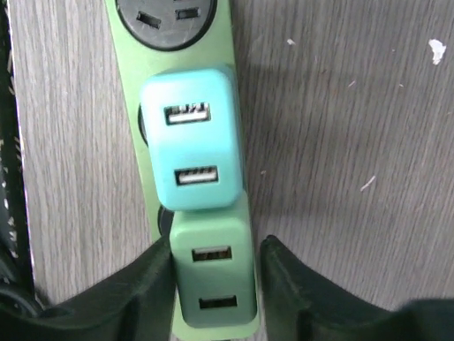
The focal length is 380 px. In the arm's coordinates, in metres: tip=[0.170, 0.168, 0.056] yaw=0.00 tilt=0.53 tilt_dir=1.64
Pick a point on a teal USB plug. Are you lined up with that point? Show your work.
Teal USB plug: at (189, 97)
Going straight down, the gripper lands at: (217, 241)
Gap right in the image: about -0.005 m
Gap up in the image: about 0.057 m
Image right, in the arm's axes = (cos(yaw), sin(yaw)) = (cos(0.00), sin(0.00)) = (1.000, 0.000)
Image up, in the arm's axes = (-sin(yaw), cos(yaw)) = (0.000, 1.000)
Move = gap right * image right + gap up * image up = -0.005 * (1.000, 0.000) + 0.057 * (0.000, 1.000) = (-0.005, 0.057) m
Target = tip + move = (0.170, 0.168) + (-0.005, 0.057) = (0.165, 0.225) m
Distance to move = sqrt((-0.005)^2 + 0.057^2) = 0.057 m
Lined up (within 0.02 m)? 0.057 >= 0.02, so no
